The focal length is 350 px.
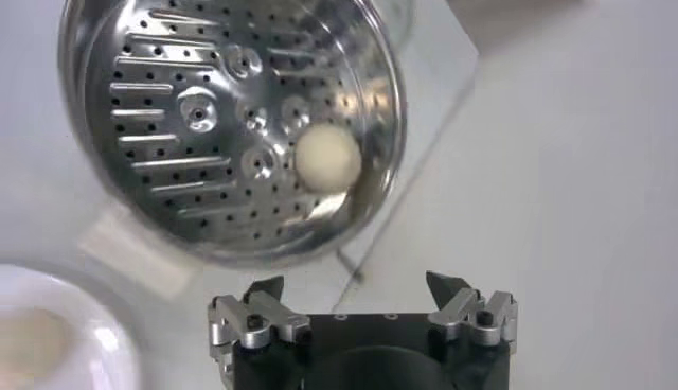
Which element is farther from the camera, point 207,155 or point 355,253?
point 355,253

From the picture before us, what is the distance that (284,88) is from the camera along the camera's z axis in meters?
0.383

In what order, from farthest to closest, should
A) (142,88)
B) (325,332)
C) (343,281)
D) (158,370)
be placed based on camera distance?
(343,281), (158,370), (142,88), (325,332)

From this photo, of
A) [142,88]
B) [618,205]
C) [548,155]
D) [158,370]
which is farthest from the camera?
[548,155]

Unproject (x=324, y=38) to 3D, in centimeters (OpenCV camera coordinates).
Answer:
(-2.0, -18.9, 40.5)

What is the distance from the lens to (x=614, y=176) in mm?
394

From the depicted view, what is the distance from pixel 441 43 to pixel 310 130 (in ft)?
1.602

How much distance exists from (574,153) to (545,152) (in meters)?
0.042

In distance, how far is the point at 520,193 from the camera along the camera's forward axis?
1.550 feet

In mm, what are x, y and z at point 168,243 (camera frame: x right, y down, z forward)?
(-128, 31, 257)

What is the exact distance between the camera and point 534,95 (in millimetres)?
588

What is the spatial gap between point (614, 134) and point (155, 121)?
1.720 ft

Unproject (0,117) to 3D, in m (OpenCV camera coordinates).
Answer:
(-0.366, -0.090, 0.372)

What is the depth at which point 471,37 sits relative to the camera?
0.781 meters

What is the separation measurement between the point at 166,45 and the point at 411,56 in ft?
1.586

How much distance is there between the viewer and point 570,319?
13.21 inches

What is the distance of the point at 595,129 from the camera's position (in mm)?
455

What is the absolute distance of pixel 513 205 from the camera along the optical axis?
18.47 inches

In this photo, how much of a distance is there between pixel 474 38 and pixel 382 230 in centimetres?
50.7

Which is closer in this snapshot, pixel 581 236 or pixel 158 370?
pixel 581 236

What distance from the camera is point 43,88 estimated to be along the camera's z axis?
0.391 meters

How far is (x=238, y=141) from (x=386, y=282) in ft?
1.256

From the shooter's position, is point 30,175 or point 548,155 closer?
point 30,175
